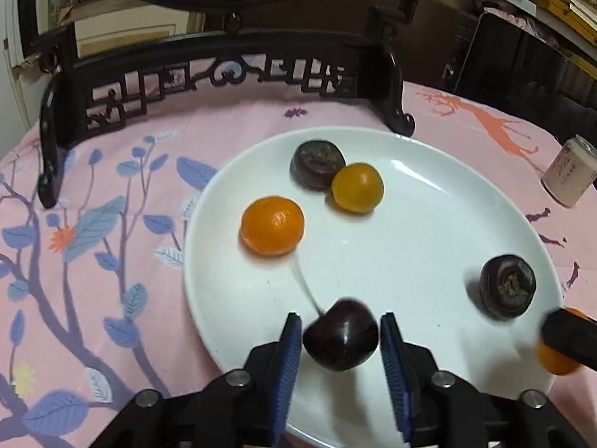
(1) Facing the lens head-on, would the round white ceramic plate at column 439, row 165 be off to your left or right?
A) right
B) left
Solution: B)
(2) Swinging the camera right or left would put the round white ceramic plate at column 439, row 165 farther from the centre of view. Which is it?
A) left
B) right
Solution: A)
